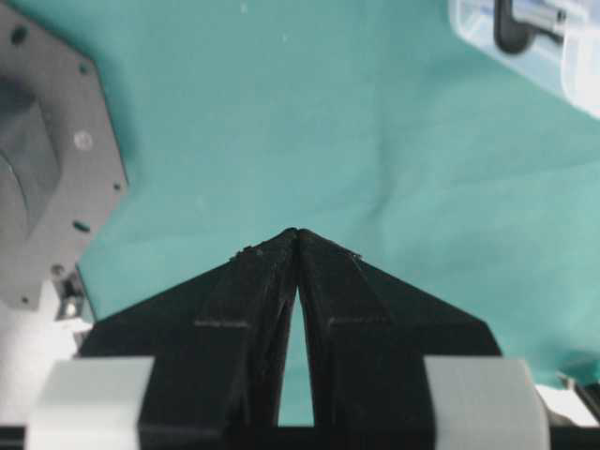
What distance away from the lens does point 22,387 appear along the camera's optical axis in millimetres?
483

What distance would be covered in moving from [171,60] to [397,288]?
313 mm

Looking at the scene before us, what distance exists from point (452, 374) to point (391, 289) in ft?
0.109

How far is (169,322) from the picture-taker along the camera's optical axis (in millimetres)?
94

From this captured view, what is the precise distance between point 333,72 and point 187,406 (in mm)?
355

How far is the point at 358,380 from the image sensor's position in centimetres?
8.4

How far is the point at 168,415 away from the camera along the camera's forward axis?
0.073 m

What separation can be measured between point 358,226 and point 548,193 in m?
0.157

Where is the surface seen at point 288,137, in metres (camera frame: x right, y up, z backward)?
(-0.001, 0.059, -0.422)

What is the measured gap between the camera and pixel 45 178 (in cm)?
39.7

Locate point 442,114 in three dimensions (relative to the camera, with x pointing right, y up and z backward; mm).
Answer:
(110, 77, -433)

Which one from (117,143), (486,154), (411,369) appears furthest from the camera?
(486,154)

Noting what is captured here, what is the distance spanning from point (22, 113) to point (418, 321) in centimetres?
35.4

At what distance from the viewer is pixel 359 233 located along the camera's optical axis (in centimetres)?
47.2

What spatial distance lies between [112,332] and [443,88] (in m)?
0.376

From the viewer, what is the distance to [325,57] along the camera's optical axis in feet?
1.308

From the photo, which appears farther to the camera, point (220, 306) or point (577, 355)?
point (577, 355)

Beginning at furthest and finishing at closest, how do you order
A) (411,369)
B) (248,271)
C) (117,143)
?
(117,143) > (248,271) > (411,369)

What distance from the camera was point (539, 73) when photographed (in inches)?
12.10

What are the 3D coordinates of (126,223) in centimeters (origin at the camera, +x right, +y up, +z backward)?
(-11.9, -0.2, -43.4)

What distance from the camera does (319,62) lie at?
1.310 feet

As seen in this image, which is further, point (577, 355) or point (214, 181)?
point (577, 355)

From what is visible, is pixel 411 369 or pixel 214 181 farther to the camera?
pixel 214 181
